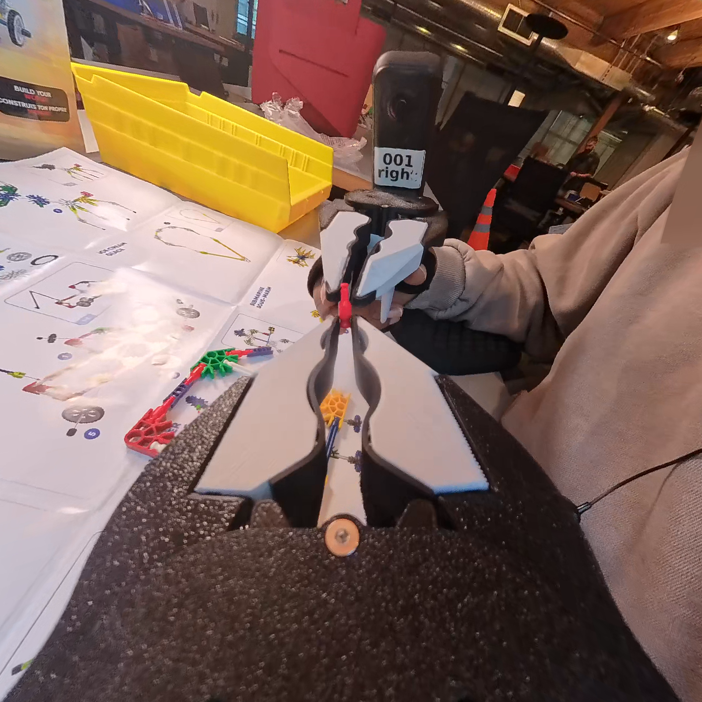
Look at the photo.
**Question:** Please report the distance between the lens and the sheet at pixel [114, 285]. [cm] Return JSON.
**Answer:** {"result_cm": 25}

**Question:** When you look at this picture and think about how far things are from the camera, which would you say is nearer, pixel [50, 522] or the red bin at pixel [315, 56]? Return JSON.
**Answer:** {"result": "pixel [50, 522]"}

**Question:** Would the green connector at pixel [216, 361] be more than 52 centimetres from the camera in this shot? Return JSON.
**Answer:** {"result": false}

